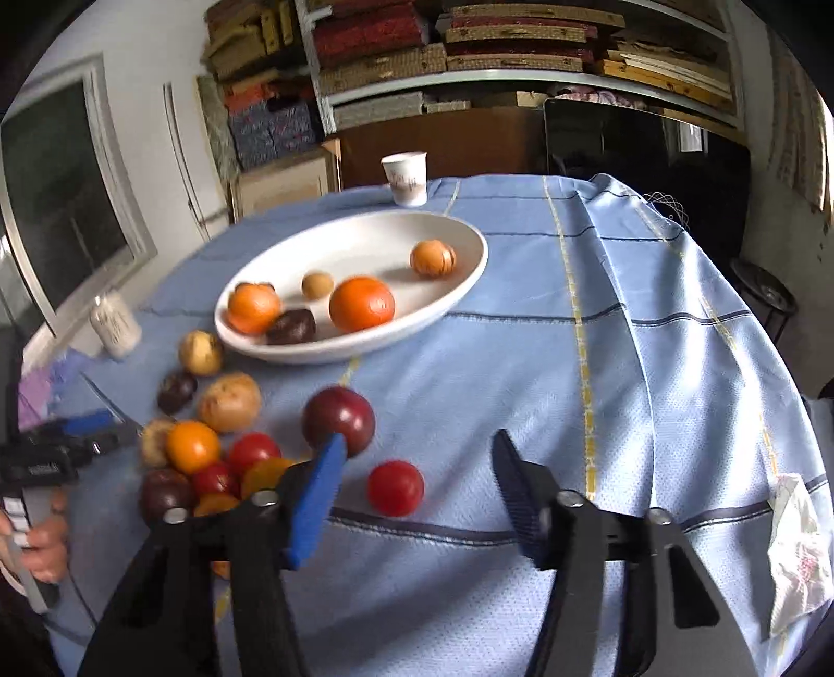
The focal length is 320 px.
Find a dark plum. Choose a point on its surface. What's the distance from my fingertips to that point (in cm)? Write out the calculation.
Where the fingertips would meet: pixel (422, 443), depth ≈ 12.9 cm
Dark plum: pixel (339, 419), depth ≈ 15.4 cm
Ahead = object depth - fingertip depth = 15.4 - 12.9 = 2.5 cm
Right of the fingertips ≈ -4.1 cm
Down from the fingertips ≈ -0.5 cm
Total distance = √(ahead² + right² + down²) = √(2.5² + (-4.1)² + (-0.5)²) = 4.8 cm
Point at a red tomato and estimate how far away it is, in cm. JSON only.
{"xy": [395, 487], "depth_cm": 13.2}
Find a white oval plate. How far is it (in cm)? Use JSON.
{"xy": [364, 240], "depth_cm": 36.4}
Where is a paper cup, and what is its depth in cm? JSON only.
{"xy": [407, 178], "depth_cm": 44.9}
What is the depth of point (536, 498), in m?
0.076
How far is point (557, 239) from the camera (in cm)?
33.0
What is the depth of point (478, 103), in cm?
101.7
